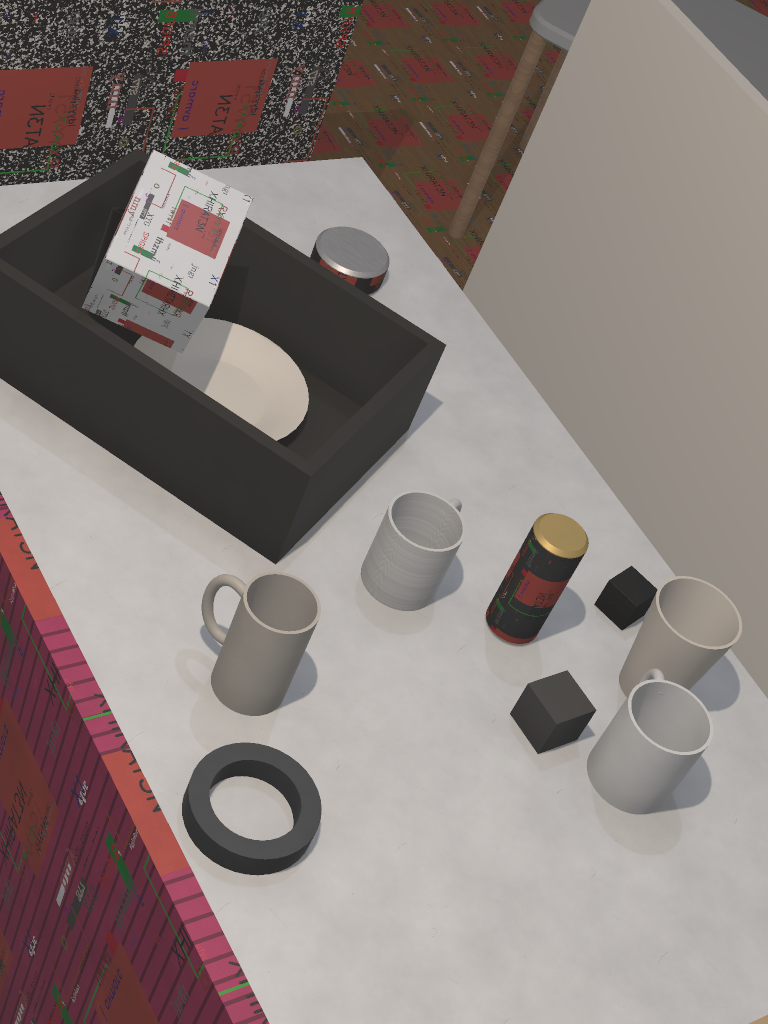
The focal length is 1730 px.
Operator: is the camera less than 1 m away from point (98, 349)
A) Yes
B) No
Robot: B
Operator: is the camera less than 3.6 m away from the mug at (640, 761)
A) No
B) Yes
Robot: B
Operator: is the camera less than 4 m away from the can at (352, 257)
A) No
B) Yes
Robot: B
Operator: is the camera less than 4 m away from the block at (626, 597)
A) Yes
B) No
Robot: A
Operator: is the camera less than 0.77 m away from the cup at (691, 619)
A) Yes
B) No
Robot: B
